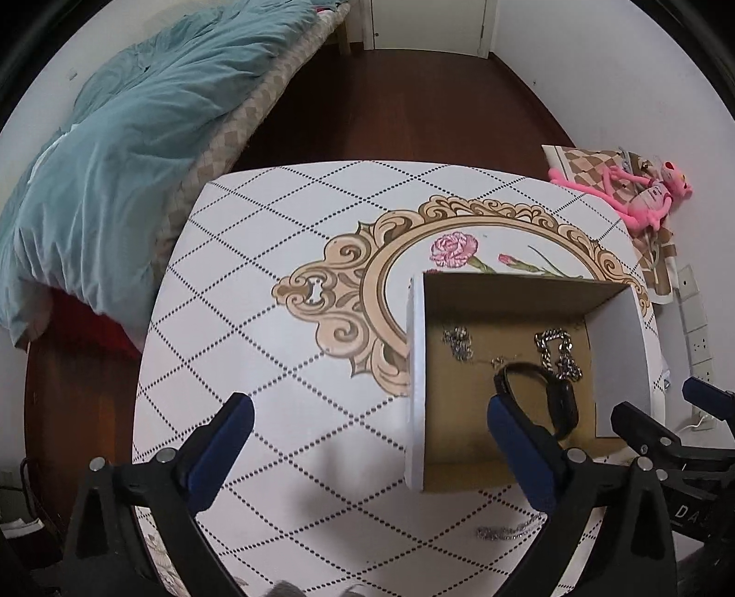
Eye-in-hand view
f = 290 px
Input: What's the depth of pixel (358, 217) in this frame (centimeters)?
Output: Maybe 27.0 cm.
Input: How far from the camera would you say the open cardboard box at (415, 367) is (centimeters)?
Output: I'd estimate 14.0 cm.
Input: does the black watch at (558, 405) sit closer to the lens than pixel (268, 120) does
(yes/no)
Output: yes
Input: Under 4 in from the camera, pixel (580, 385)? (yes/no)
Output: no
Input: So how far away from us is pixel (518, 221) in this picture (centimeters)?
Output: I'd estimate 26.1 cm.
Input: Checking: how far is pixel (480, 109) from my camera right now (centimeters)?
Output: That's 110.3 cm.
